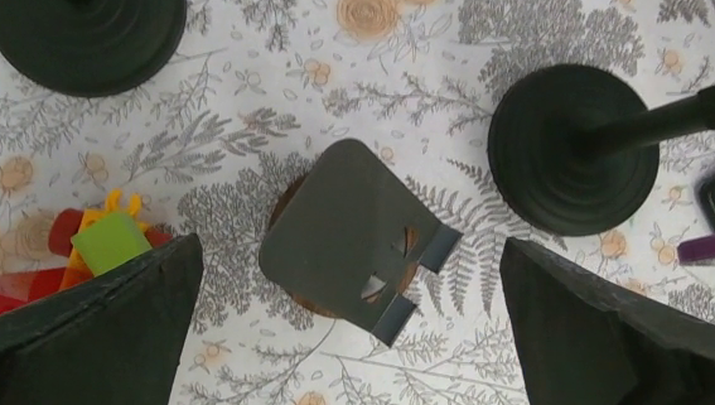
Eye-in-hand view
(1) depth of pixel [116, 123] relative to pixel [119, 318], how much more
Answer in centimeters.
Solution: 22.0 centimetres
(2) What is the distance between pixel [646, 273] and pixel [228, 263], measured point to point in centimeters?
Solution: 27.0 centimetres
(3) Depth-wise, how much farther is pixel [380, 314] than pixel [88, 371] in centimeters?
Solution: 18.5 centimetres
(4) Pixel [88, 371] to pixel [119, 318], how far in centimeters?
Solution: 1.3 centimetres
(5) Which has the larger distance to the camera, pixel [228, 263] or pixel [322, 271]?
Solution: pixel [228, 263]
